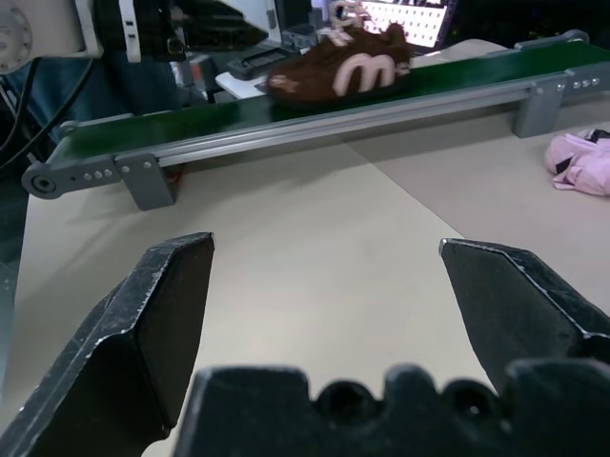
[INFO] lens-to-pixel (447,248) distance (millimetres): 100
[INFO] lens-to-pixel (446,221) distance (millimetres): 362
[INFO] lens-to-pixel (311,123) distance (millimetres): 369
[INFO] lens-to-pixel (469,305) distance (millimetres): 90
[INFO] lens-to-pixel (152,208) distance (millimetres): 416
[INFO] lens-to-pixel (538,147) distance (millimetres): 425
[INFO] range to pixel (167,152) (millimetres): 363
[INFO] distance from pixel (538,147) to pixel (446,221) (millimetres): 168
